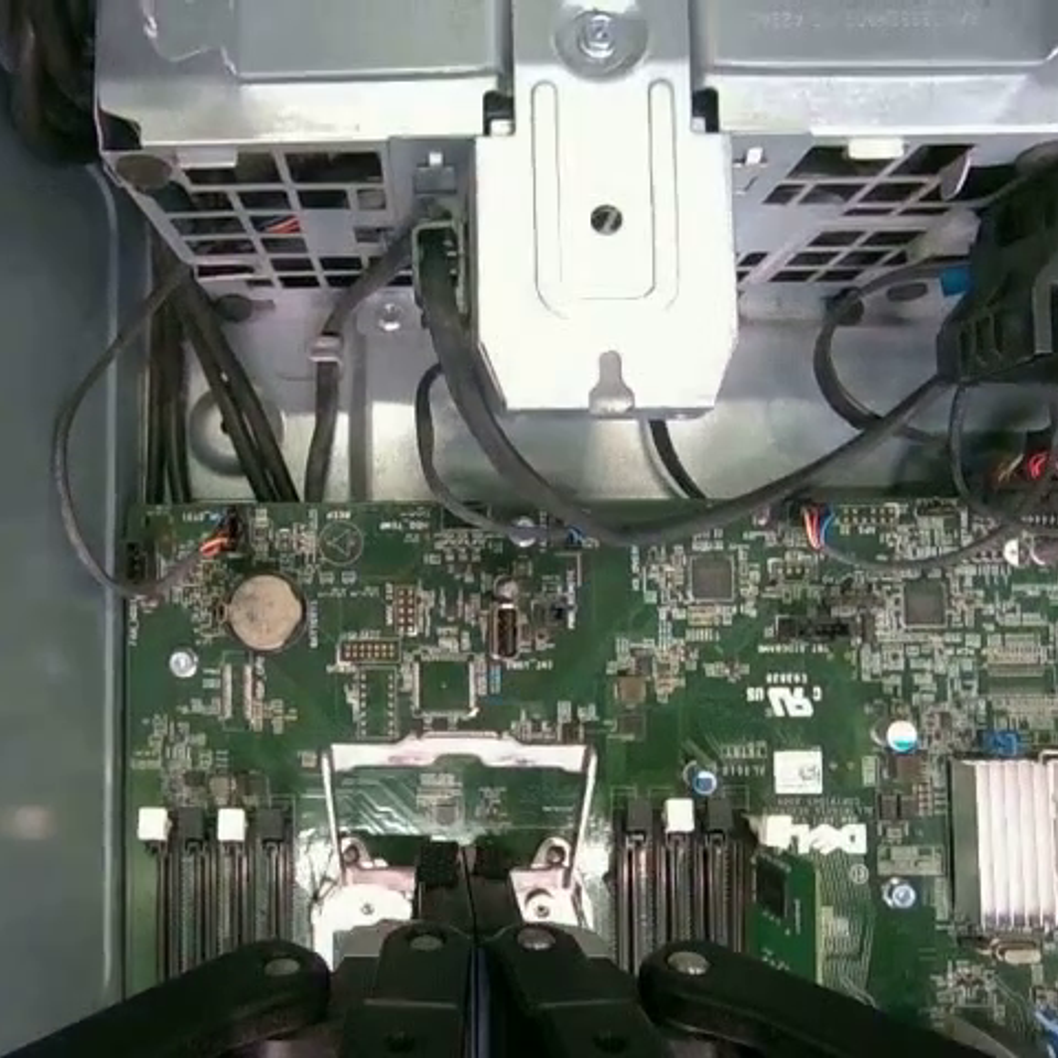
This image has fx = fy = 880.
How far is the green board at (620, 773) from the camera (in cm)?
24.1
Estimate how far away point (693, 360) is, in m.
0.16
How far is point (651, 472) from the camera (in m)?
0.26
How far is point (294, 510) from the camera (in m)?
0.24
